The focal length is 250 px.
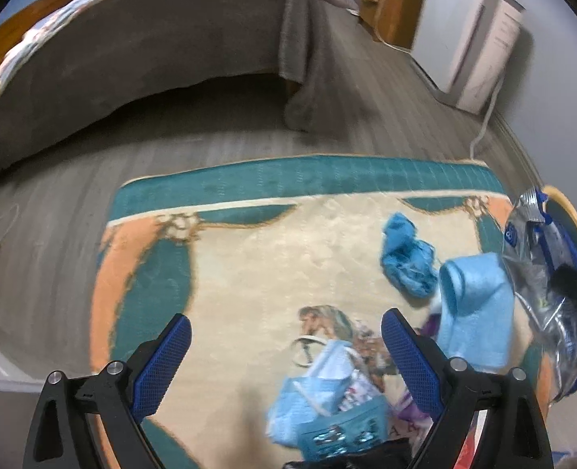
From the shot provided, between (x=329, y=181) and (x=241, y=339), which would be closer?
(x=241, y=339)

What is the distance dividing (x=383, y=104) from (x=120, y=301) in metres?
0.853

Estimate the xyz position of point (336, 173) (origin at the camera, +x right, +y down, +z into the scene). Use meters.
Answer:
(0.048, -0.060, 0.239)

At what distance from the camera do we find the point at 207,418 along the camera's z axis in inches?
5.90

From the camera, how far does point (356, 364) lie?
15.3cm

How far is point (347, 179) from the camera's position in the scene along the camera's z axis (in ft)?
0.777

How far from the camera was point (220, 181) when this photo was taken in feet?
0.772

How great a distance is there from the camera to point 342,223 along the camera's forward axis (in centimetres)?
22.4

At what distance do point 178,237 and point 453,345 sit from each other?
0.236m

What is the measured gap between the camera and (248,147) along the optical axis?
1.931ft

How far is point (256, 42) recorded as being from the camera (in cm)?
42.9

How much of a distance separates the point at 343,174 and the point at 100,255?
0.267 m

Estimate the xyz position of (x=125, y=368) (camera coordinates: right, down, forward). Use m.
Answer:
(-0.055, 0.044, 0.061)

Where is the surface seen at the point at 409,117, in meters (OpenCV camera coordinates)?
(0.392, -0.383, 0.674)

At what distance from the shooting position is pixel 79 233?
48.5cm

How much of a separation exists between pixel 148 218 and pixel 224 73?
0.470 meters

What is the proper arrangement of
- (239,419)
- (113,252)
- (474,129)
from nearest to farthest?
(239,419), (113,252), (474,129)

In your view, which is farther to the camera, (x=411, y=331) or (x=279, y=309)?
(x=279, y=309)

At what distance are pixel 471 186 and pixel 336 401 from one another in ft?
0.903

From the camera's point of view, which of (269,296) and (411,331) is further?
(269,296)

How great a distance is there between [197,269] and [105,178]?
60.5 cm

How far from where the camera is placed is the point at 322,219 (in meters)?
0.224

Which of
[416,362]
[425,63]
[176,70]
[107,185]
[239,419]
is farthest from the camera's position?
[425,63]
